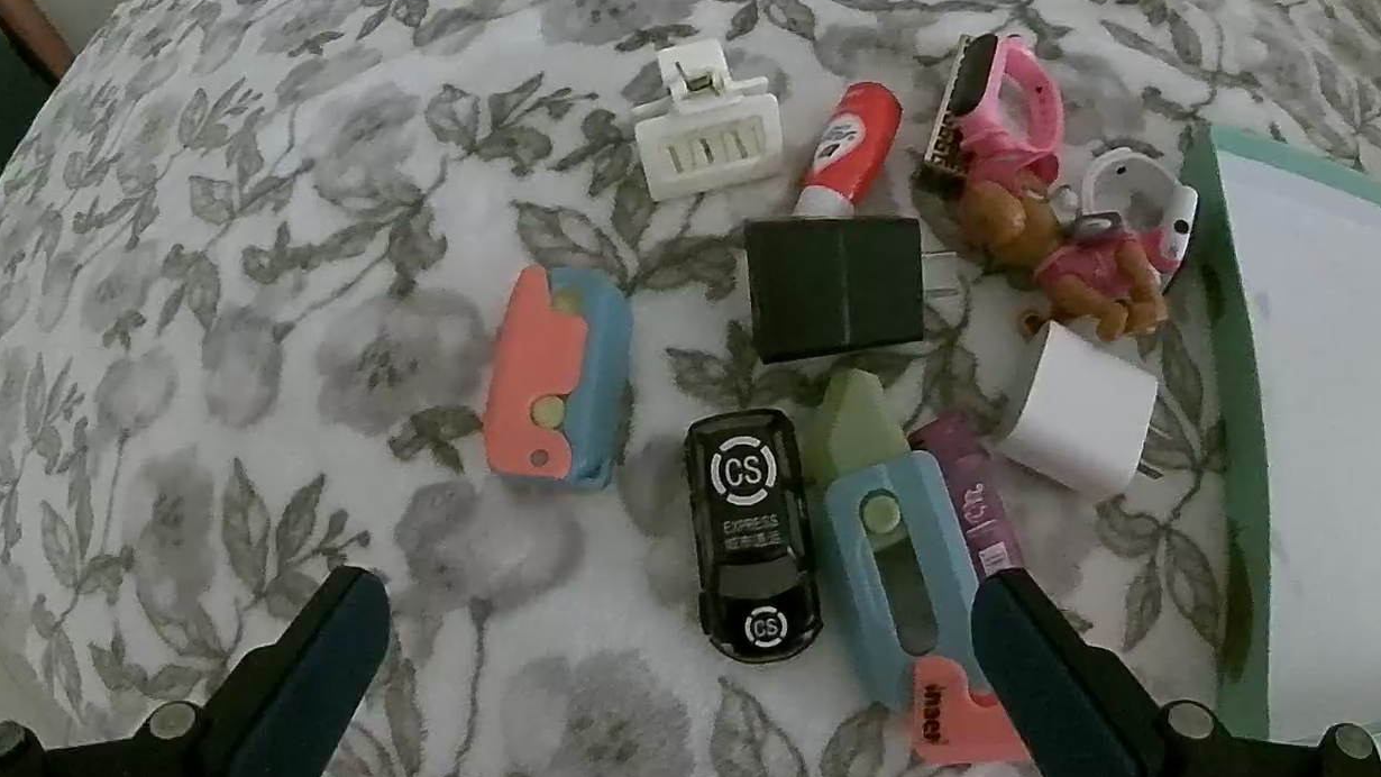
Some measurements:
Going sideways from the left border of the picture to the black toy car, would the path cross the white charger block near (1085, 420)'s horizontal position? no
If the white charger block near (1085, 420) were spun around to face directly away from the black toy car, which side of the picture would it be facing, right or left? right
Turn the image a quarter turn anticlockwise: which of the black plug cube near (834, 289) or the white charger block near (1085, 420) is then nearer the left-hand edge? the black plug cube
